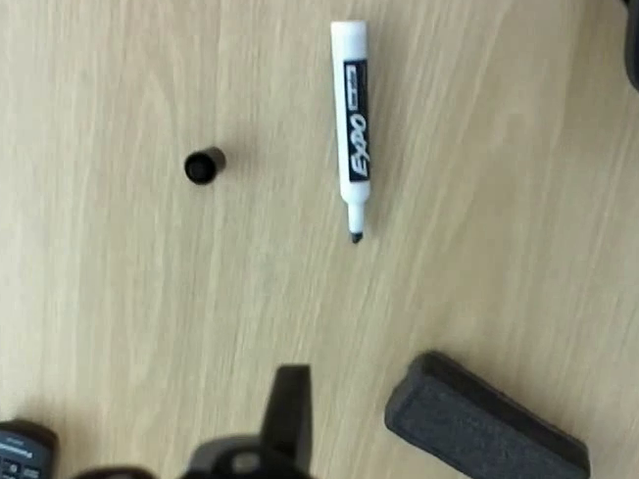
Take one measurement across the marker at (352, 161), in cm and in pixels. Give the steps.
Real size: about 12.1 cm
Opposite edges: (348, 22), (355, 243)
Apparent size = sqrt((355 - 348)^2 + (243 - 22)^2) = 221 px
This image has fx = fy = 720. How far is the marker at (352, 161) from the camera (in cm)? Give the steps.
Depth = focal length * real size / apparent size = 720 * 12.1 / 221 = 39.4 cm
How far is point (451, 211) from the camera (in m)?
0.418
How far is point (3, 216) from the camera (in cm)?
44.5
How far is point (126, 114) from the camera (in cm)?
41.2
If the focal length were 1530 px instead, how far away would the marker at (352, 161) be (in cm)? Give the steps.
Depth = focal length * real size / apparent size = 1530 * 12.1 / 221 = 83.8 cm
